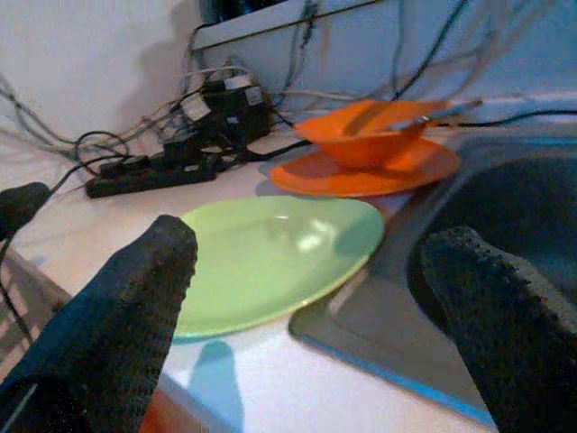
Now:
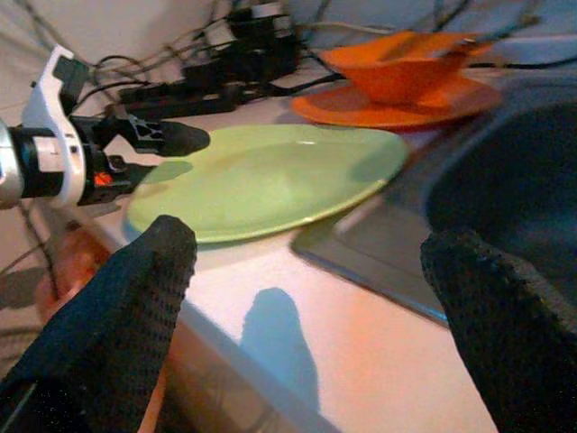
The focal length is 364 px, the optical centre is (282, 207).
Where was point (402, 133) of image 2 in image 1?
[377, 201]
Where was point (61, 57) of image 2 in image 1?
moved
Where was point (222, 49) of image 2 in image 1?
[198, 118]
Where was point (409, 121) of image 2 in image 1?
[383, 190]
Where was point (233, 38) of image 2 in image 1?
[207, 109]
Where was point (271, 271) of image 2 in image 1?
[273, 358]
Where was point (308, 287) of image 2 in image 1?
[310, 372]
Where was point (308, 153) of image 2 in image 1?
[293, 227]
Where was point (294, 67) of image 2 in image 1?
[267, 130]
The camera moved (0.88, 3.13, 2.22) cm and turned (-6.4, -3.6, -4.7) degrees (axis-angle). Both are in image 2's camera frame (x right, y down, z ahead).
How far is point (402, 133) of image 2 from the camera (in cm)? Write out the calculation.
In image 1: (377, 201)
Lens distortion: small
Without the rotation = (377, 201) rotated by (6.4, 3.6, 4.7) degrees = (404, 169)
Shift in y = 169 − 133 = 36 px
Pixels from centre = 169 − 207 = -38 px
Depth = (focal length × move down − pixels from centre × move ahead) / shift = (364 × 3.13 − (-38) × 2.22) / 36 = (1139.32 − (-84.36)) / 36 = 1223.68 / 36 = 34.0 cm
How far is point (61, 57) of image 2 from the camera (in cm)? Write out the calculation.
In image 1: it moved, so can't triangulate
Estimated depth ≈ 27.5 cm
